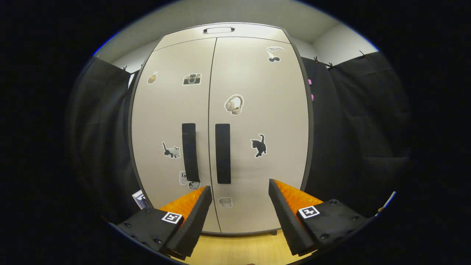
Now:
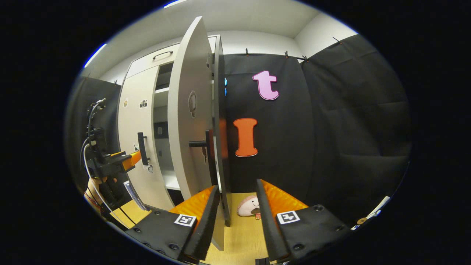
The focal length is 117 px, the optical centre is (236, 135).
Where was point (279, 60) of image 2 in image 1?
[312, 64]
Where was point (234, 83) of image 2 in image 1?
hidden
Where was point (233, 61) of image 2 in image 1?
hidden
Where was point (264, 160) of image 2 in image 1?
hidden
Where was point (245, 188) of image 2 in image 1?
hidden
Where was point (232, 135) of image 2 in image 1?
hidden
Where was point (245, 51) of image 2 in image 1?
hidden
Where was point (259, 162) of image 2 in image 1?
hidden
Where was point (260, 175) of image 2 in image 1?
hidden
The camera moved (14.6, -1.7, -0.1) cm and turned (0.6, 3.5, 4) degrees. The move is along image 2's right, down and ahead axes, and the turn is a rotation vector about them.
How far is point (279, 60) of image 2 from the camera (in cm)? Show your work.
Match in image 1: (312, 64)
Lens distortion: too large to triangulate
Estimated depth: about 49.7 cm
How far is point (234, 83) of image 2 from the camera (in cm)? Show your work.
Match in image 1: hidden, so can't triangulate
Estimated depth: about 46.8 cm
